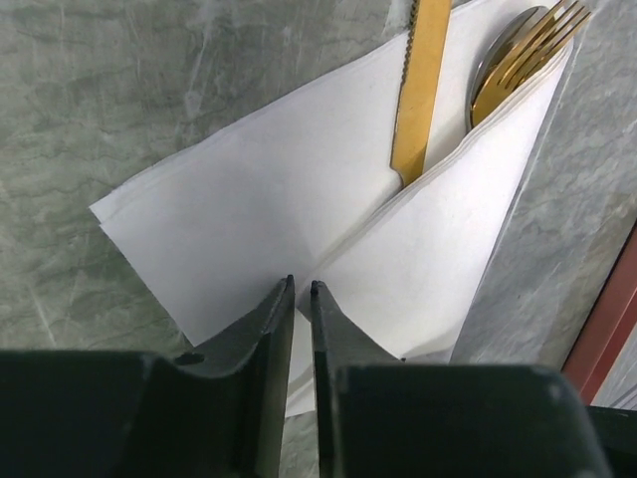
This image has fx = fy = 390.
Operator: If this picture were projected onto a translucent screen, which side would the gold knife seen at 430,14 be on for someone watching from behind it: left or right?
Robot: left
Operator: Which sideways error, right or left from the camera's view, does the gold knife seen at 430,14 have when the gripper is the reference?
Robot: right
